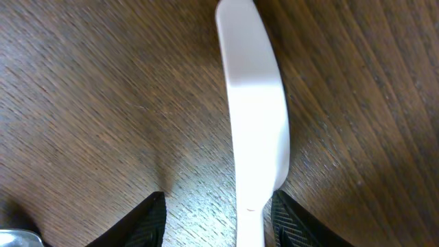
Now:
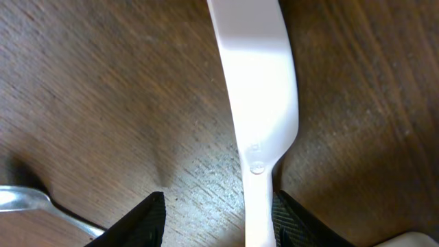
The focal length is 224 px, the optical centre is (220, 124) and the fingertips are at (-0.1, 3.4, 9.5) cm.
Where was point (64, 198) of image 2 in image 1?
[55, 238]
